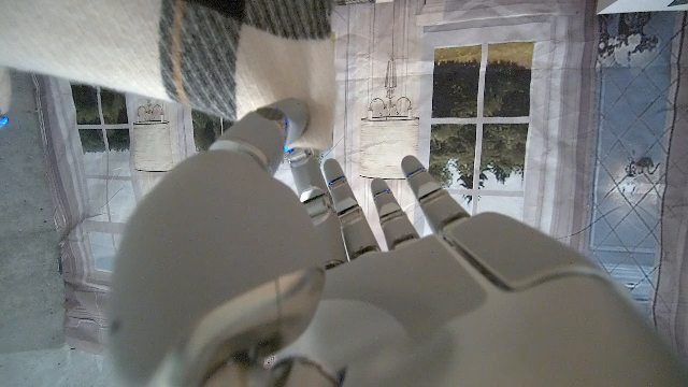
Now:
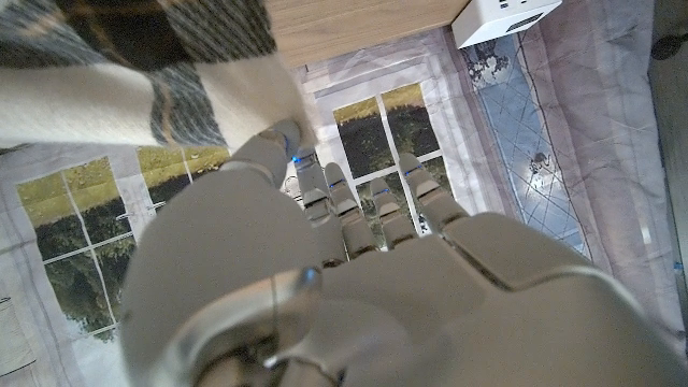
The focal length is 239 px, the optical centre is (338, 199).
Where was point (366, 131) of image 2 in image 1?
[459, 77]
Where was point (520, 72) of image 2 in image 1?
[667, 61]
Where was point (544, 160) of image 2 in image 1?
[649, 167]
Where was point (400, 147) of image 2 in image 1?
[488, 102]
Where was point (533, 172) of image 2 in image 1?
[628, 174]
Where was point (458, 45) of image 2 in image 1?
[597, 10]
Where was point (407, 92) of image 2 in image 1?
[517, 49]
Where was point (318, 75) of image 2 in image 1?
[433, 10]
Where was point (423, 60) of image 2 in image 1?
[548, 19]
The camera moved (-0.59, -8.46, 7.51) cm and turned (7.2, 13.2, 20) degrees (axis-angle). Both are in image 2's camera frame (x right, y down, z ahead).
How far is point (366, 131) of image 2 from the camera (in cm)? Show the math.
Match in image 1: (459, 77)
Lens distortion: small, but non-square pixels can throw off triangulation
Depth by eye ≈ 42.6 cm
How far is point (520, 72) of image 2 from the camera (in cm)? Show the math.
Match in image 1: (667, 61)
Lens distortion: small, but non-square pixels can throw off triangulation
Depth by eye ≈ 45.9 cm
